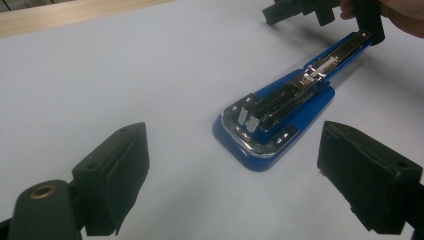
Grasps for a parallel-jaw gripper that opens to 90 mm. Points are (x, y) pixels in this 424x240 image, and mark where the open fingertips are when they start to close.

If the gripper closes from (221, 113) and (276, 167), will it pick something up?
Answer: No

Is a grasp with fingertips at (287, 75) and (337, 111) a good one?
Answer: Yes

